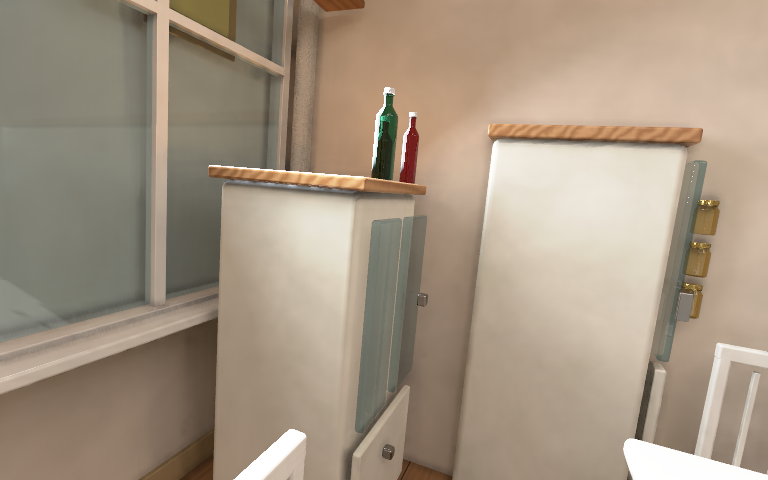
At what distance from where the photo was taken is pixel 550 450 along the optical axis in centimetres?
155.4

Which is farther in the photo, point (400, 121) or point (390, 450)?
point (400, 121)

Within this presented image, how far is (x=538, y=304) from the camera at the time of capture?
152.1 cm

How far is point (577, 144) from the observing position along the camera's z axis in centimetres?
142.4

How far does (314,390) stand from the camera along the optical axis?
1.228 meters

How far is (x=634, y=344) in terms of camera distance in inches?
55.50

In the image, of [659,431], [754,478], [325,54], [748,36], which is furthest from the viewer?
[325,54]

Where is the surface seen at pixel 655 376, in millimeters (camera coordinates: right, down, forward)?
(990, 498, 1412)

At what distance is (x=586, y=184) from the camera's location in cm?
142.1

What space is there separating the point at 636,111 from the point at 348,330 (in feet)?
4.279

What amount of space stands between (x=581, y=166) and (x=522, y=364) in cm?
80.3

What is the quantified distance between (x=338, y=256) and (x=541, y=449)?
1.185 metres

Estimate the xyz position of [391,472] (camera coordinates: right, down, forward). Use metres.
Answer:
(0.030, 0.943, 1.571)

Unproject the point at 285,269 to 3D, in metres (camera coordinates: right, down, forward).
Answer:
(-0.312, 0.094, 1.228)

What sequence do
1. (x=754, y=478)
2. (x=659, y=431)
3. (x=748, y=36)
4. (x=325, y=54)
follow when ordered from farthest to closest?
(x=325, y=54) > (x=659, y=431) > (x=748, y=36) > (x=754, y=478)

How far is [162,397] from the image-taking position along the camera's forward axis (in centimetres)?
155.1

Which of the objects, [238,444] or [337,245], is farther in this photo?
[238,444]

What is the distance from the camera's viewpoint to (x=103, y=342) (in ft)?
3.625

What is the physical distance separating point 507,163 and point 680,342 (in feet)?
3.029

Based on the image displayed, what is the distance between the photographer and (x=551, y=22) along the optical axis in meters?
1.505

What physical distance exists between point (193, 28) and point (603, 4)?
149.2cm

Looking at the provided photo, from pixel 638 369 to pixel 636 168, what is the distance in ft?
2.382

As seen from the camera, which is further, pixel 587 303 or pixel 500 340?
pixel 500 340
